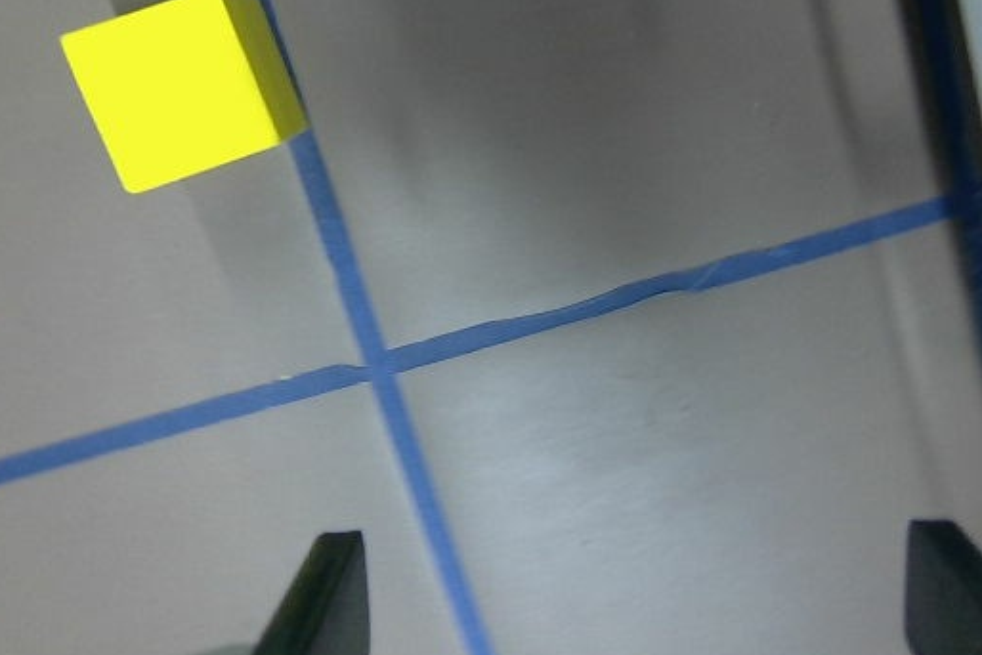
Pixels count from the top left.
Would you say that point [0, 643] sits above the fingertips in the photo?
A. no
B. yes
A
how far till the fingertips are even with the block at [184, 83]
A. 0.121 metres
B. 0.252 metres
A
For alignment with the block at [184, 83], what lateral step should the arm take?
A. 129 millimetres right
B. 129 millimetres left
B
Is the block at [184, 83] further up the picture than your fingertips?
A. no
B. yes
B
